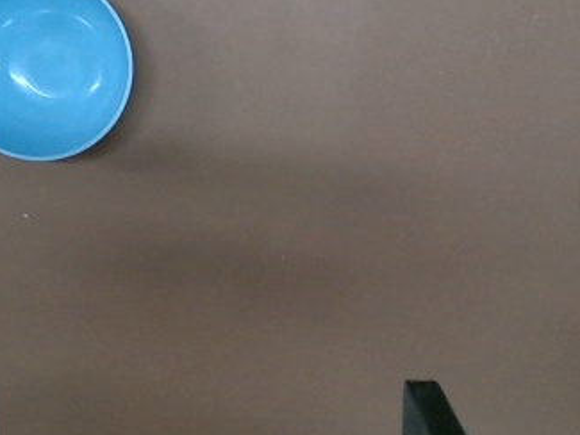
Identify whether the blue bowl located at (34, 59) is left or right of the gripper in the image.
Left
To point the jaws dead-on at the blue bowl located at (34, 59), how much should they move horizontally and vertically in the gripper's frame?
Left by 0.15 m and up by 0.09 m
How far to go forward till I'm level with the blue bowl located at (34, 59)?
0.37 m
